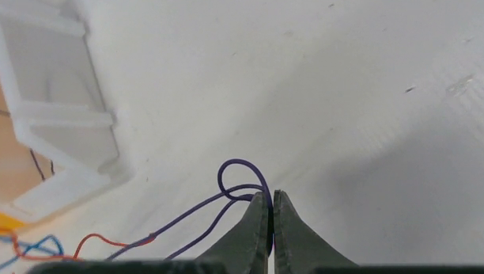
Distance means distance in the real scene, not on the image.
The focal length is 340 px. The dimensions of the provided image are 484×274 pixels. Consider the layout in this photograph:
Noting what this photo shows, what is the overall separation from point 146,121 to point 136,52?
6.0 cm

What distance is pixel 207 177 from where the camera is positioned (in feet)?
0.86

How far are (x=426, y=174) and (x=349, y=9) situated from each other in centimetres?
10.8

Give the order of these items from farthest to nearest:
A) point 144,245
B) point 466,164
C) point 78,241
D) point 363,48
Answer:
1. point 78,241
2. point 144,245
3. point 363,48
4. point 466,164

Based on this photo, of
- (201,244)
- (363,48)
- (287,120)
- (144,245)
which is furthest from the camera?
(144,245)

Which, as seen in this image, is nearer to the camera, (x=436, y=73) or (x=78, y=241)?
(x=436, y=73)

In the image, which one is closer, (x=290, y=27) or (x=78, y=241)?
(x=290, y=27)

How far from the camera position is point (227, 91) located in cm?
25.3

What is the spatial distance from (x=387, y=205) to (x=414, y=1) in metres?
0.12

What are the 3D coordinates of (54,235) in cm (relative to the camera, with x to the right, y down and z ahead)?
(-19.7, 10.3, 36.7)

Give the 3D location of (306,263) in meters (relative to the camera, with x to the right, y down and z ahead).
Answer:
(0.014, 0.027, 0.071)

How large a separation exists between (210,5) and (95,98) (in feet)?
0.45

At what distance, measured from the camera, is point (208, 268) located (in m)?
0.03

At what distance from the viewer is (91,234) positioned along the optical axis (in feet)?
1.10

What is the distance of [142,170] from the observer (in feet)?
0.98

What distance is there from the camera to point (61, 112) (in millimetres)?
274

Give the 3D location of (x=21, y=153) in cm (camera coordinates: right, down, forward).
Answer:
(-21.6, 1.7, 35.1)

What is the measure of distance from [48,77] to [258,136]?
0.18 metres

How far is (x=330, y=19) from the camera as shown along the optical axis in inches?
8.37

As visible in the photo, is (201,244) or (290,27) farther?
(201,244)

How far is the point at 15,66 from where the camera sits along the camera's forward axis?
263mm

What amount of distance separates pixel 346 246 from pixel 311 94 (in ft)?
0.33

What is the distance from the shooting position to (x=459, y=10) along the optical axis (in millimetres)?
175
